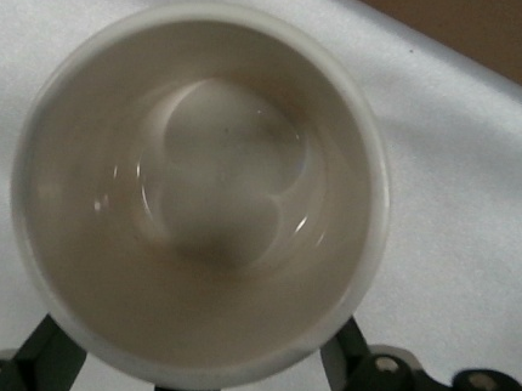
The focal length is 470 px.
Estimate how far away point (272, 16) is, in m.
0.189
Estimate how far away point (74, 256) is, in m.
0.137
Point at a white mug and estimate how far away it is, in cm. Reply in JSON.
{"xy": [202, 186], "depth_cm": 19.4}
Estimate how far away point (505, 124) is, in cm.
18.6
